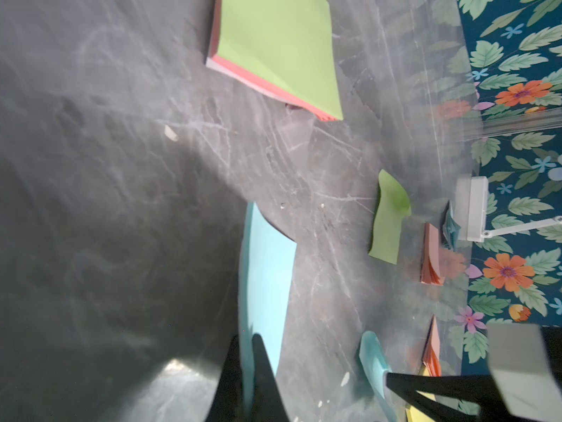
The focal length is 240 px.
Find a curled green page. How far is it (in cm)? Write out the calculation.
Location: (388, 219)
Edge pixels: (386, 261), (396, 180)
Apparent size = √((396 − 386)² + (261 − 180)²) = 82 px
True size ≈ 7.8 cm
Distance from the camera = focal length × true size ÷ apparent size = 240 × 7.8 ÷ 82 = 22.8 cm
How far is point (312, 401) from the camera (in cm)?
15.8
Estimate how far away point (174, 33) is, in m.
0.09
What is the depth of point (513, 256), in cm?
60.4
